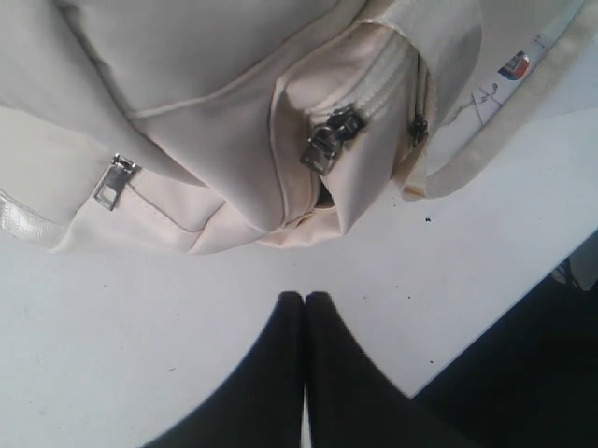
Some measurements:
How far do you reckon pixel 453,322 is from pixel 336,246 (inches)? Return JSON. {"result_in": 3.3}
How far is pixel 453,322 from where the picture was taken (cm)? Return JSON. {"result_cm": 28.5}
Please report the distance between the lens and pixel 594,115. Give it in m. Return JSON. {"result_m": 0.334}
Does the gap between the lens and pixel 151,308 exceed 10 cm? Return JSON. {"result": true}
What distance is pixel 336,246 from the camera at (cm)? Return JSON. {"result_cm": 28.6}
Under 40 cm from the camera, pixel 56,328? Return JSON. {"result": true}
